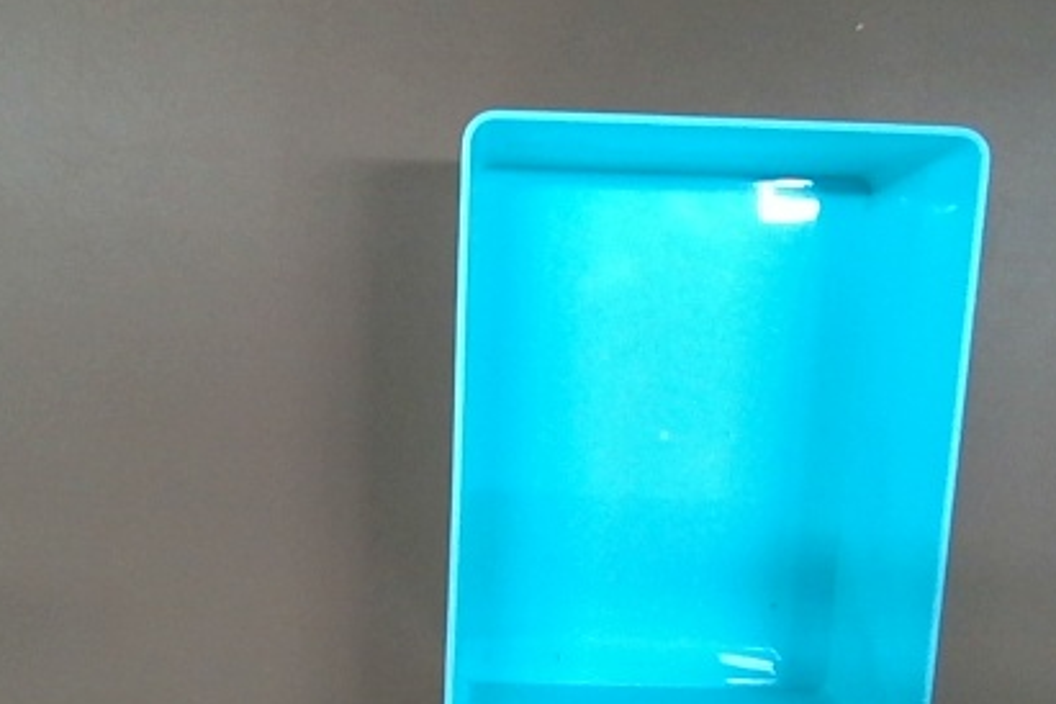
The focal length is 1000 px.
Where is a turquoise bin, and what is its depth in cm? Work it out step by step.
Pixel: (718, 312)
Opposite edges: (455, 444), (956, 460)
Span in the image = sqrt((956 - 455)**2 + (460 - 444)**2) = 501 px
Real span ~ 25.1 cm
Distance from the camera = focal length * real span / span in the image = 1000 * 25.1 / 501 = 50.1 cm
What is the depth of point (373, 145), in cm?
52.8
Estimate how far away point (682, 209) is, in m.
0.535
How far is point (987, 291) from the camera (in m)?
0.542
